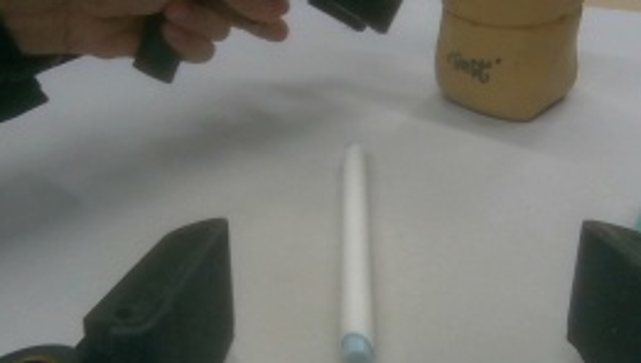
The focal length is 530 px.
Input: From where this photo was taken, how far away is the surface at (345, 6)? Reply in plain English.
Output: Roughly 12.0 inches.
Input: Estimate the depth separation of the surface at (318, 126) relative to the surface at (509, 226). Reply in plain English.
Output: 4.2 inches.
Input: Taking depth into account, what's the distance between the surface at (249, 116) and the surface at (531, 192)? Reply in plain English.
Output: 7.9 inches
Input: what is distance of the surface at (249, 116) to the camera
Reply in plain English.
Output: The surface at (249, 116) sits about 14.9 inches away.
